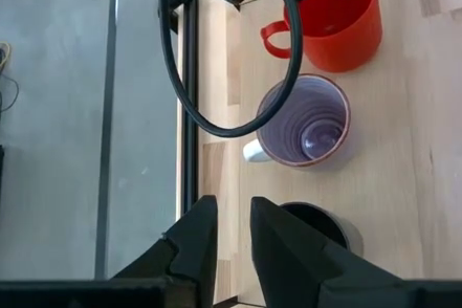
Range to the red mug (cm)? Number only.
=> 36.4
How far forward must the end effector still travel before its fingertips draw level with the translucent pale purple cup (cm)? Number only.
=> 27.8
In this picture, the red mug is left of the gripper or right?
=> right
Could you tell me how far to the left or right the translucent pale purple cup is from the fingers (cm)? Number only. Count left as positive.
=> -10.4
